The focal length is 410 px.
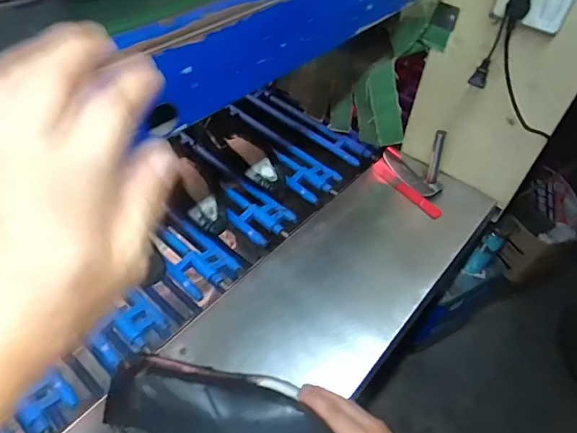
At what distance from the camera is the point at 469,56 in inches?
27.03

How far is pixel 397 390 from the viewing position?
4.138ft

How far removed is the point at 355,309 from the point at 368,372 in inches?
3.66

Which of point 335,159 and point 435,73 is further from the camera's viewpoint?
point 335,159

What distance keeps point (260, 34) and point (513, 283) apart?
1303 millimetres

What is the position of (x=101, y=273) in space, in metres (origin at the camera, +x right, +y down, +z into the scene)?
(-0.073, 0.022, 0.169)

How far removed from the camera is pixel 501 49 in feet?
1.968

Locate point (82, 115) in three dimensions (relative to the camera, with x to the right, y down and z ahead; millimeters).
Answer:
(-83, -41, 171)

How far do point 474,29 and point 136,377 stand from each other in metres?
0.697

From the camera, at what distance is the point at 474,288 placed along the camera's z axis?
1.097 meters

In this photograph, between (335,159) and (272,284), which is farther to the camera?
(335,159)

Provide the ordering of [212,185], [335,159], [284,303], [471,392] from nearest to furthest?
[284,303], [212,185], [335,159], [471,392]

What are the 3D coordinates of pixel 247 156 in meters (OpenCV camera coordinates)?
(-0.082, -0.122, 0.831)

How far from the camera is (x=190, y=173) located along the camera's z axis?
76.8 centimetres

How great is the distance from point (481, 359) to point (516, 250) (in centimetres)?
41.1

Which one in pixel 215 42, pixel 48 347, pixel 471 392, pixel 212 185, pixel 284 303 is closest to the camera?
pixel 48 347

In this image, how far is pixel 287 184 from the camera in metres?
0.859

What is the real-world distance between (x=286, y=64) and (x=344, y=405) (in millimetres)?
376

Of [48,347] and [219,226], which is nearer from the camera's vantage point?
[48,347]

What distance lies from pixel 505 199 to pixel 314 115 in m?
0.453

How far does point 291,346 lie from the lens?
0.614 metres

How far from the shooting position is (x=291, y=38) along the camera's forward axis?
15.61 inches

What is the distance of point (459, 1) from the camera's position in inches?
26.13
